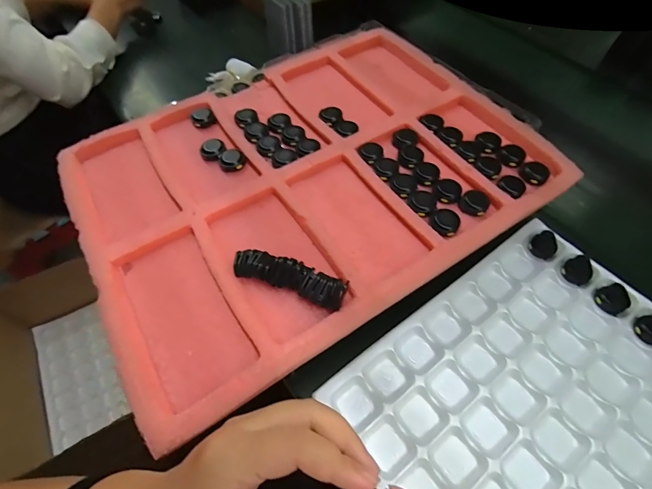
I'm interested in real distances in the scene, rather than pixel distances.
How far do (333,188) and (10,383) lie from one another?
78.9 cm

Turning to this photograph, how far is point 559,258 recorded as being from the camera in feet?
1.374

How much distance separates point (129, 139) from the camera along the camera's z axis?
0.441 m

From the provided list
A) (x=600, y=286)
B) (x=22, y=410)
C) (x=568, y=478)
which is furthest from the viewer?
(x=22, y=410)

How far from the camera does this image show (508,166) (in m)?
0.407

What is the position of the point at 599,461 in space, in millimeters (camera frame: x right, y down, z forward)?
(242, 192, 310)

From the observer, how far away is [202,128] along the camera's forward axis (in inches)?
17.83

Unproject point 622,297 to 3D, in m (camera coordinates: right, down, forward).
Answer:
(0.323, 0.058, 0.381)

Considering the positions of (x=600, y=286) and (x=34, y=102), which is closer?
(x=600, y=286)

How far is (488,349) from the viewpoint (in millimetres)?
366

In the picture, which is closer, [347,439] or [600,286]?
[347,439]

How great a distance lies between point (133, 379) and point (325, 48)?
0.497 metres

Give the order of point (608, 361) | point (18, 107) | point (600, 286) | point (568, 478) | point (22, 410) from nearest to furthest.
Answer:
point (568, 478), point (608, 361), point (600, 286), point (18, 107), point (22, 410)

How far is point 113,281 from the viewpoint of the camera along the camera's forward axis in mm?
327

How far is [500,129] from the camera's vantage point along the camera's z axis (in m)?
0.438

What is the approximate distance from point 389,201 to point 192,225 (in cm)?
21.0

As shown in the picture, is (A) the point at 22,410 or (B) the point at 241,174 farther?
(A) the point at 22,410

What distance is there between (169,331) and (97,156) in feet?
0.854

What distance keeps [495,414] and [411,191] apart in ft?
0.773

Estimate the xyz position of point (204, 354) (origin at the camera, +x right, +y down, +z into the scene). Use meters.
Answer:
(-0.105, 0.094, 0.302)

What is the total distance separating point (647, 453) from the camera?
12.37 inches

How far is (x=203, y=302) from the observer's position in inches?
12.86

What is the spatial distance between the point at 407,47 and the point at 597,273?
1.313 ft
